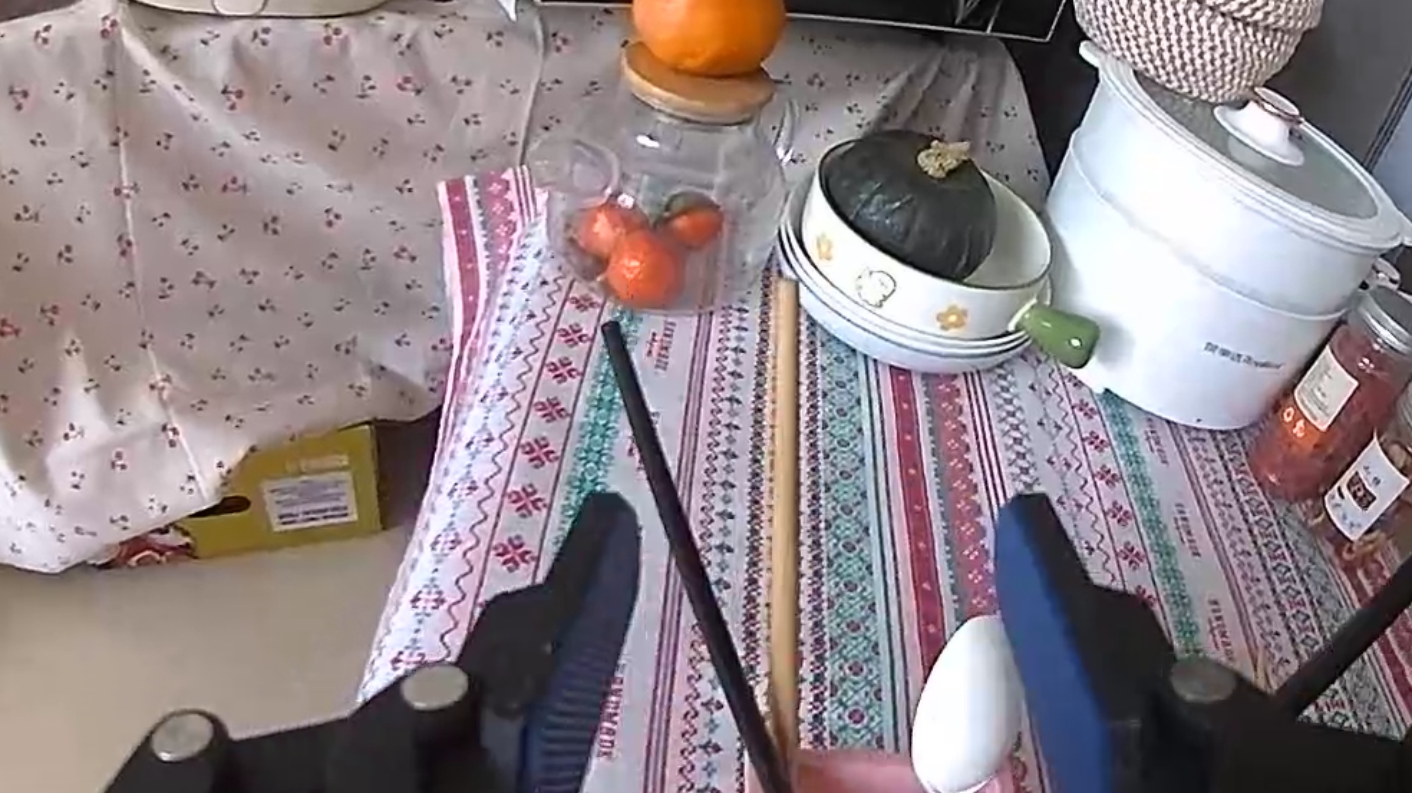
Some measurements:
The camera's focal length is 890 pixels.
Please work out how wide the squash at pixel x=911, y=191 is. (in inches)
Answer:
About 4.0 inches
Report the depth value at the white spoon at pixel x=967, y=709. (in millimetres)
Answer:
About 208 millimetres
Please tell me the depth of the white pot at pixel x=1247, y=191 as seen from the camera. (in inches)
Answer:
About 17.1 inches
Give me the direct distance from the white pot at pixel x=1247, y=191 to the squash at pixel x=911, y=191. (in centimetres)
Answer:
About 18.6 centimetres
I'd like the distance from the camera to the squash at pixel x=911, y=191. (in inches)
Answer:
About 18.7 inches
